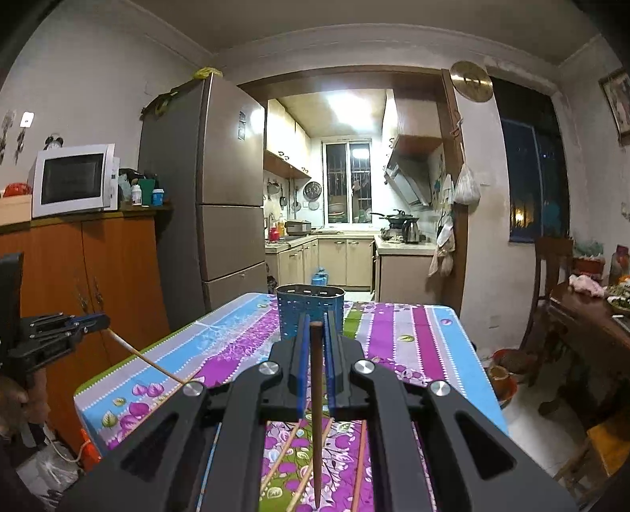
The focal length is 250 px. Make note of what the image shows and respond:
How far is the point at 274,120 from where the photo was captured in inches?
87.79

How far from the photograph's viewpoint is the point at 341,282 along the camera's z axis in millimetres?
3472

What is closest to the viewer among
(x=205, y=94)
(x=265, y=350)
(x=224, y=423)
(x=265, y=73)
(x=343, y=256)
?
(x=224, y=423)

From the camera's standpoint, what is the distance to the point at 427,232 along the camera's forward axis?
240.6cm

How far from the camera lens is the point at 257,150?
1.418 meters

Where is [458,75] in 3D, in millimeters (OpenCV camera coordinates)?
(1034, -1321, 1176)

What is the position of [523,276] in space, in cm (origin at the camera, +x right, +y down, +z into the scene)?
(155.3, 14.2, 131.5)

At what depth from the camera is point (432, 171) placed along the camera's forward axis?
2.066 meters

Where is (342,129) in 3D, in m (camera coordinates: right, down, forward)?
(0.413, -1.898, 3.305)

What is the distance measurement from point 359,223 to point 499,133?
272.3 centimetres

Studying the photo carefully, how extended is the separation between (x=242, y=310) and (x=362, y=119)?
302.3cm

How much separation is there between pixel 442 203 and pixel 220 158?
60.08 inches

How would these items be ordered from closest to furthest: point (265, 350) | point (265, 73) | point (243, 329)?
1. point (265, 350)
2. point (243, 329)
3. point (265, 73)

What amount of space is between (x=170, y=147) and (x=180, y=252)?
1.878 feet

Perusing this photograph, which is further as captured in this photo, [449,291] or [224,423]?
[449,291]

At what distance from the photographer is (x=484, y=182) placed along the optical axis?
1297 mm

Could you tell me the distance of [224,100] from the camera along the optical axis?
3.384 ft

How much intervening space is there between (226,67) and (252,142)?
1.049 metres

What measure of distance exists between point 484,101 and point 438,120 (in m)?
0.442

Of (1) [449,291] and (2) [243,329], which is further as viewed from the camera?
(1) [449,291]

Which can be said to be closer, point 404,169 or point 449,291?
point 449,291

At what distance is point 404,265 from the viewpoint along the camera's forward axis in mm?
1789

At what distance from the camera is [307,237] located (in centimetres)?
302.6
